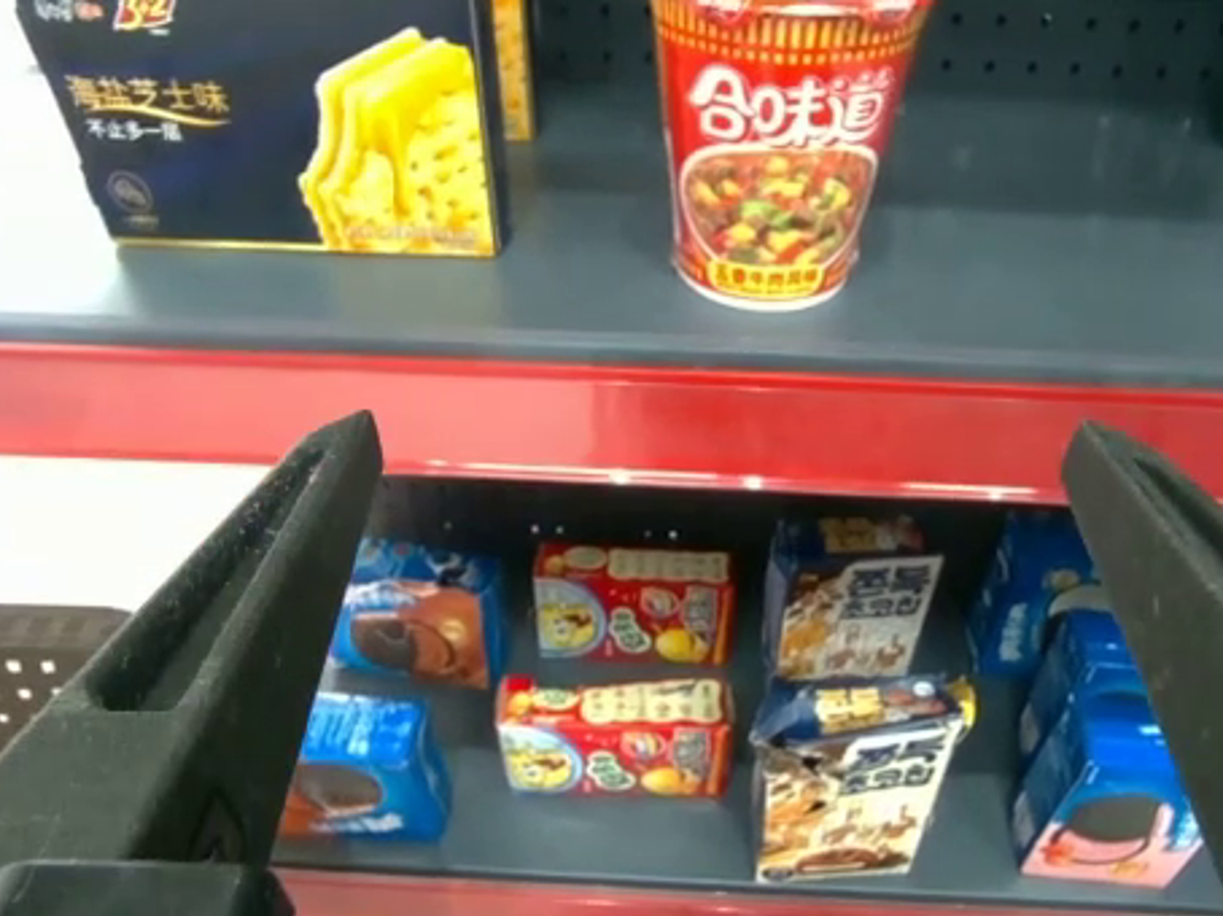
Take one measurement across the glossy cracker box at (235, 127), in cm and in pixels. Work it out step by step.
True span ~ 15.8 cm
Opposite edges: (68, 127), (502, 127)
Apparent span = 502 - 68 = 434 px
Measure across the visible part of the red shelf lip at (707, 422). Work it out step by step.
True span ~ 4.0 cm
Opposite edges: (704, 485), (710, 369)
Apparent span = sqrt((710 - 704)**2 + (485 - 369)**2) = 116 px
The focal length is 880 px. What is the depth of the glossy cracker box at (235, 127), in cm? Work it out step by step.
Distance = focal length * true span / apparent span = 880 * 15.8 / 434 = 32.0 cm
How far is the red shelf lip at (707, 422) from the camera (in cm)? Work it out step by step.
Distance = focal length * true span / apparent span = 880 * 4.0 / 116 = 30.3 cm
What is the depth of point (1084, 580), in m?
0.631
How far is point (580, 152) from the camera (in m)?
0.415
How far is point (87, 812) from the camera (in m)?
0.068
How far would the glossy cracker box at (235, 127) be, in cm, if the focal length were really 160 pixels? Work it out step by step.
Distance = focal length * true span / apparent span = 160 * 15.8 / 434 = 5.8 cm
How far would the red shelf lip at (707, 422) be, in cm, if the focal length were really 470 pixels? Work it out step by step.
Distance = focal length * true span / apparent span = 470 * 4.0 / 116 = 16.2 cm
